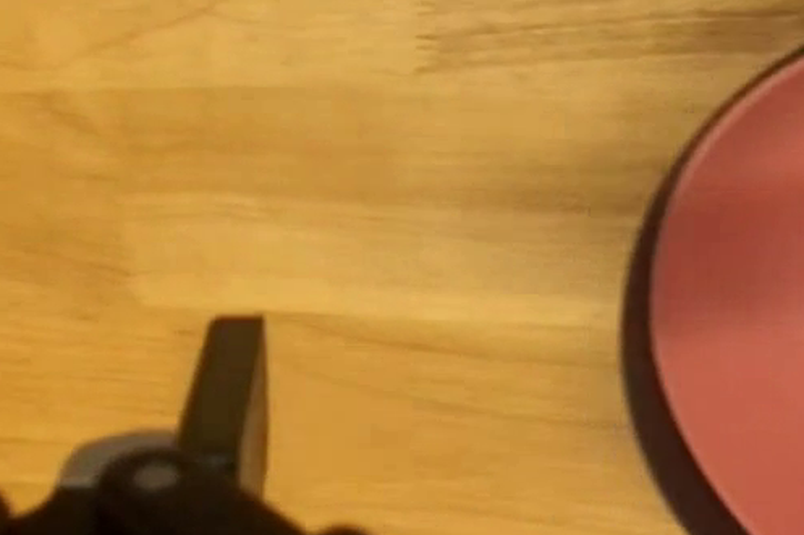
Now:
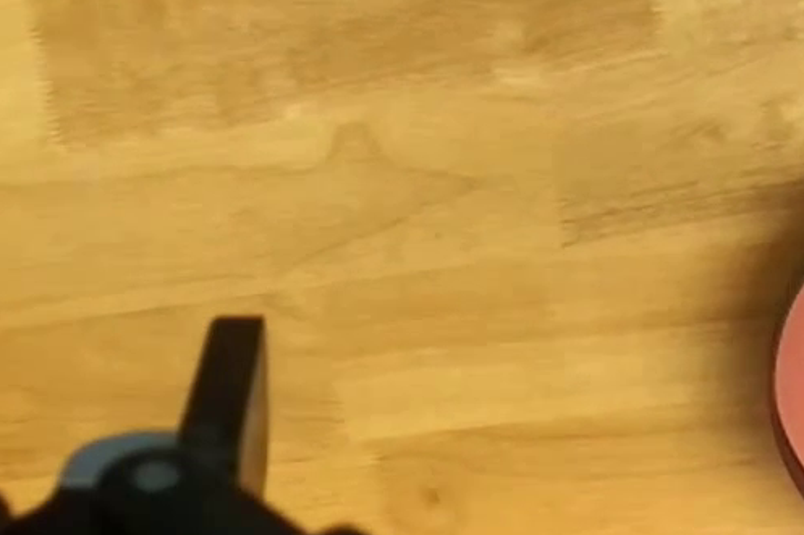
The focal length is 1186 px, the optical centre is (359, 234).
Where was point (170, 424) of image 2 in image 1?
out of view
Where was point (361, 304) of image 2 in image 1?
[156, 122]
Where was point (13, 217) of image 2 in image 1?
out of view
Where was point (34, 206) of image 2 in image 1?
out of view
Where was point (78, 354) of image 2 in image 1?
out of view
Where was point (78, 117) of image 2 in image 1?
out of view
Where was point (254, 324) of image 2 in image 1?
on the gripper
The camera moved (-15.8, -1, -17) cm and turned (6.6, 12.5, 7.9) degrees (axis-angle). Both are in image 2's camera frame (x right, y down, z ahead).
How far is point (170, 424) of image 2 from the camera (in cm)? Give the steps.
In image 1: out of view, so can't triangulate
Depth ≈ 57.7 cm
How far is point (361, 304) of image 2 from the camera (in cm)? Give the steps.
In image 1: (156, 122)
Lens distortion: small
Corrected for the turn = (156, 122) rotated by (-6.6, -12.5, -7.9) degrees = (-129, 306)
Parallax in x = -129 - 361 = -490 px
Pixels from centre = -129 - 359 = -488 px
Depth = (focal length · move right - pixels from centre · move ahead) / parallax = (1186 · (-15.8) - (-488) · (-17)) / (-490) = (-18738.8 - 8296) / (-490) = -27034.8 / (-490) = 55.2 cm
